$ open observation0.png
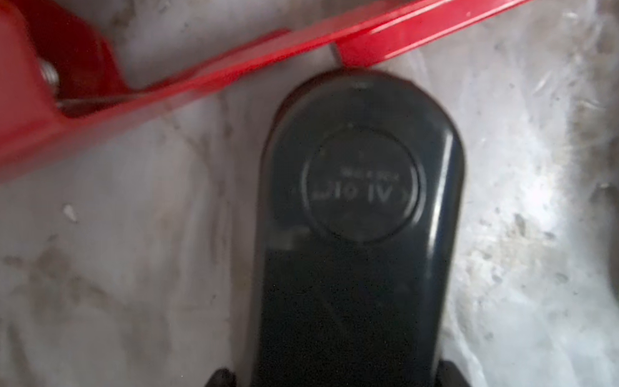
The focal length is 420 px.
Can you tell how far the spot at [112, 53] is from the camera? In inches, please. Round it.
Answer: The spot at [112, 53] sits about 3 in away.
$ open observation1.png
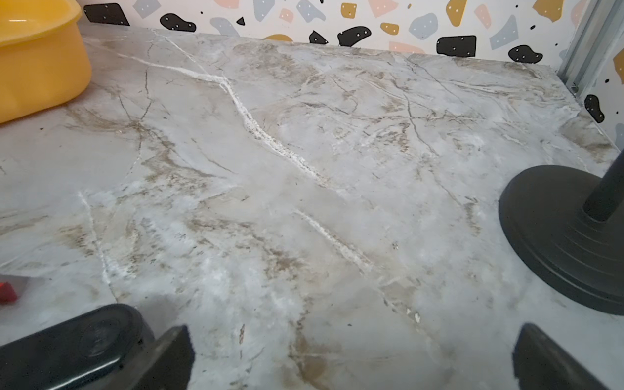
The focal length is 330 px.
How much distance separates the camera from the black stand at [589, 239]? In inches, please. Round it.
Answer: The black stand at [589, 239] sits about 8 in away.
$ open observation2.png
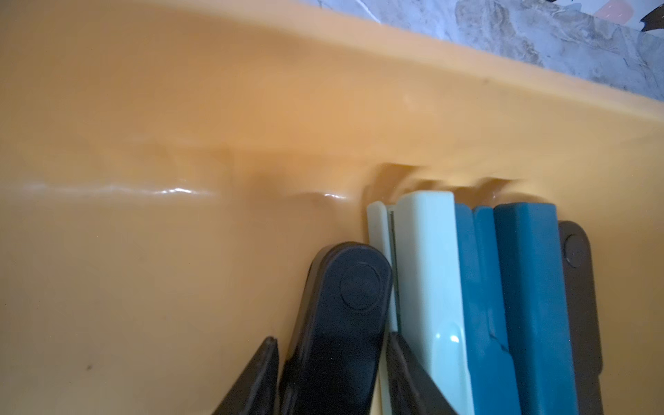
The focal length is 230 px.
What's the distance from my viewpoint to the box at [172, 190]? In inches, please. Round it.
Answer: Close to 4 in.
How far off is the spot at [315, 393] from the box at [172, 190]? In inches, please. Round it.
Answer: It's about 3 in.
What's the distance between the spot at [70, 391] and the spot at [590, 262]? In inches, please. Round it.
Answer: approx 9 in
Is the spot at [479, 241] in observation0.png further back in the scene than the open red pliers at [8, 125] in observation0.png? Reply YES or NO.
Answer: YES.
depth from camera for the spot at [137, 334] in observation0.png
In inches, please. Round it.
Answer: Around 4 in.
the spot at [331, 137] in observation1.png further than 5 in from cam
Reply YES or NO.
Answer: YES.
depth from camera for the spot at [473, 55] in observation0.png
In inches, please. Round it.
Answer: The depth is 3 in.
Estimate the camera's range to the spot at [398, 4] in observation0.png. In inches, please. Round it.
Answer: Depth: 3 in.
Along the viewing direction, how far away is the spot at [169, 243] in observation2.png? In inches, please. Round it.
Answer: 4 in from the camera.
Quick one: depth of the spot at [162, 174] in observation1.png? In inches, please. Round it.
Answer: The spot at [162, 174] in observation1.png sits about 11 in away.
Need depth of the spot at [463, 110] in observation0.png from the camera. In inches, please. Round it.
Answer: Roughly 3 in.
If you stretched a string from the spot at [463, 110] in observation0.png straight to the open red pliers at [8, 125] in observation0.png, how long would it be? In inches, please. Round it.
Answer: Around 3 in, point to point.
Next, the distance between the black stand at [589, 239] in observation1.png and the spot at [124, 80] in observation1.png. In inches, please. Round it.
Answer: Just about 18 in.
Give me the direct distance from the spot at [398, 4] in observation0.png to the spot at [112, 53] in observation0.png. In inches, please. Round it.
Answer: About 2 in.
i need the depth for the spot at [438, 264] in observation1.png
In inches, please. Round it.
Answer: Approximately 9 in.
